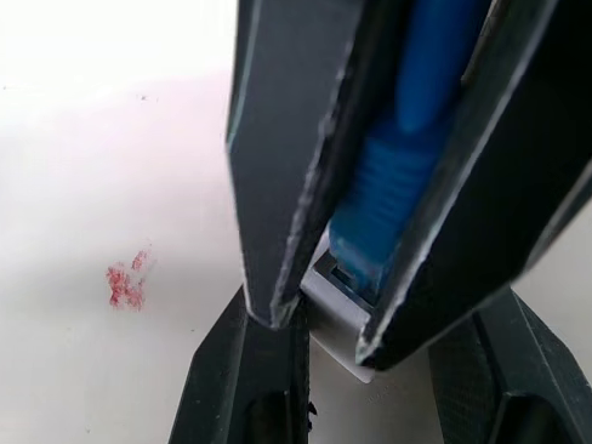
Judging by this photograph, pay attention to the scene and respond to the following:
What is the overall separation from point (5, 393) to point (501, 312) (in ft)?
0.29

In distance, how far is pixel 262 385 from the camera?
0.06 m

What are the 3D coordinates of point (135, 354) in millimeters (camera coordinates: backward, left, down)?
(-95, 31, 26)

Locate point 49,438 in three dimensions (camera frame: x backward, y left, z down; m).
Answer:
(-0.087, 0.044, 0.039)

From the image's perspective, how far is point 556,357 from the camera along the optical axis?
0.06 metres

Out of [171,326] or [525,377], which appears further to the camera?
[171,326]

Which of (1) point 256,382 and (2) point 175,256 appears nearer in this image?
(1) point 256,382

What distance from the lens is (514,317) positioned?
0.225 ft

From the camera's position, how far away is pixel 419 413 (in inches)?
3.37

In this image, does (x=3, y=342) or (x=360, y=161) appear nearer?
(x=360, y=161)

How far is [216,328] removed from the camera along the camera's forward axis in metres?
0.07

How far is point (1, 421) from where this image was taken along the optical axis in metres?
0.09

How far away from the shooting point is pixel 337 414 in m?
0.09

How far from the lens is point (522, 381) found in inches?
2.32

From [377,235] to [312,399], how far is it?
4.6 cm

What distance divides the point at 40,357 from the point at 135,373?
0.02 metres

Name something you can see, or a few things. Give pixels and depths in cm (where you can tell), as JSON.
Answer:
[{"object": "small white coupler", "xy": [336, 305], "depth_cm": 7.8}, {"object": "blue cable", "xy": [404, 161]}]

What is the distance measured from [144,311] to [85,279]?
0.64 inches
